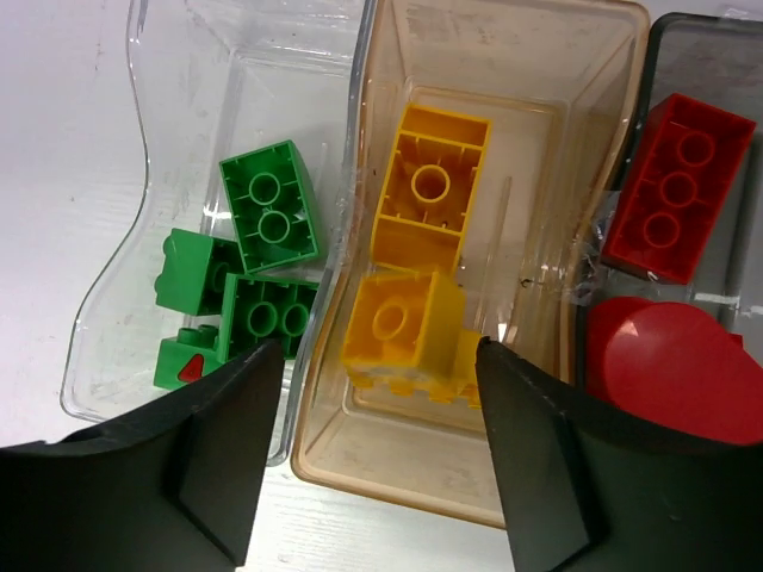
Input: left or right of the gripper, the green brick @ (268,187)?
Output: left
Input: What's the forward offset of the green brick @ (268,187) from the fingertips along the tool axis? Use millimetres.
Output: 74 millimetres
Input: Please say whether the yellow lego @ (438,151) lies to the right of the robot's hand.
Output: yes
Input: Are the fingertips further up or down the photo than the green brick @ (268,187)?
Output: down
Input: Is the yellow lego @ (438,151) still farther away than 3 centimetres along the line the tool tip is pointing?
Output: yes
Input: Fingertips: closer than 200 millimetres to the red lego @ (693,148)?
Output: yes
